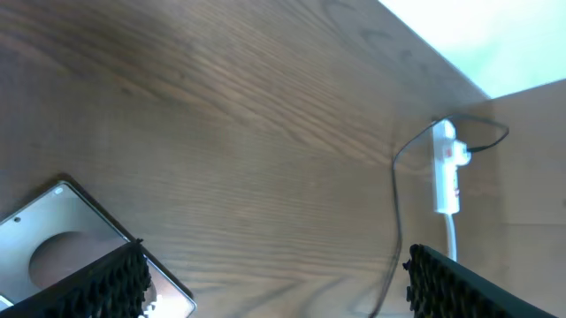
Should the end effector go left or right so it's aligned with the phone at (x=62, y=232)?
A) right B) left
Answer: B) left
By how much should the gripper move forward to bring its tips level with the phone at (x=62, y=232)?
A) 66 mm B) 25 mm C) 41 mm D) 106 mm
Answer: D) 106 mm
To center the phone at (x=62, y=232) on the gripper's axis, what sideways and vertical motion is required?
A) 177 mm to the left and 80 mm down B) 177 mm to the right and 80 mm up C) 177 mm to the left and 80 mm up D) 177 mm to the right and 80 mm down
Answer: A) 177 mm to the left and 80 mm down
